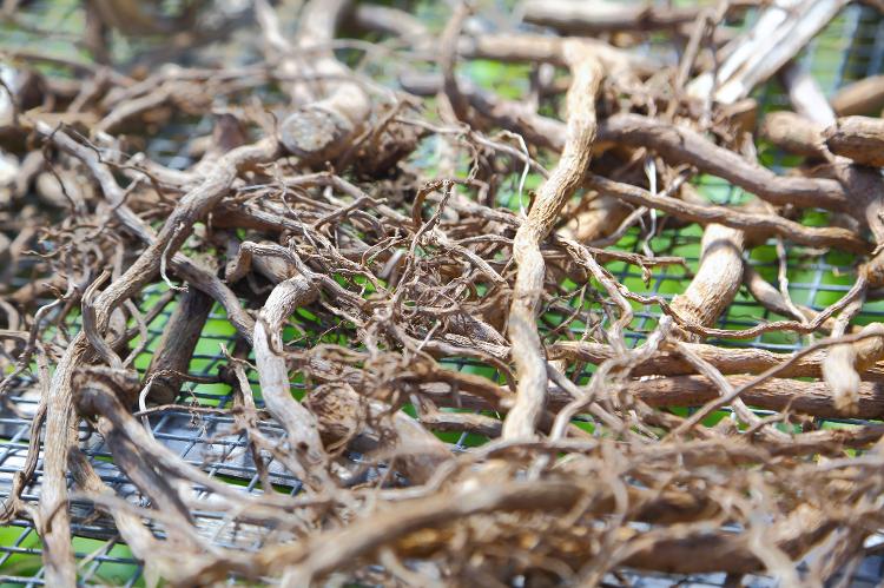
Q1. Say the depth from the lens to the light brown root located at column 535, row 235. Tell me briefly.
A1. Approximately 622 mm.

